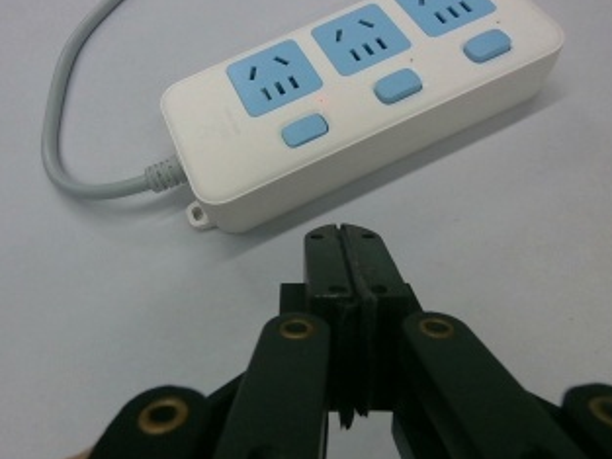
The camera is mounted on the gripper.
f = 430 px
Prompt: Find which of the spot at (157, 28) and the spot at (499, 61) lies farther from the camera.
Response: The spot at (157, 28)

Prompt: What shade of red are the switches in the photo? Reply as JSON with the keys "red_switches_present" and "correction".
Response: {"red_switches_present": false, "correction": "The switches are light blue, not red."}

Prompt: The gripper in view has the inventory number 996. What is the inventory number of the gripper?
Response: The gripper's inventory number is 996.

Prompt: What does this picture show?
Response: A black gripper points toward a white power strip with light blue sockets and switches and a grey cord, lying on a pale surface.

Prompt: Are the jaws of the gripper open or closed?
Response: The gripper is closed.

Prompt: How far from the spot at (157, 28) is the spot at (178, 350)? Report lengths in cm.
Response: 19.6 centimeters

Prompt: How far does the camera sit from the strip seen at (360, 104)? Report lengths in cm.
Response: 17.3 centimeters

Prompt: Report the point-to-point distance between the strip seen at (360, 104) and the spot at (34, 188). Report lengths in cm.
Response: 16.8 centimeters

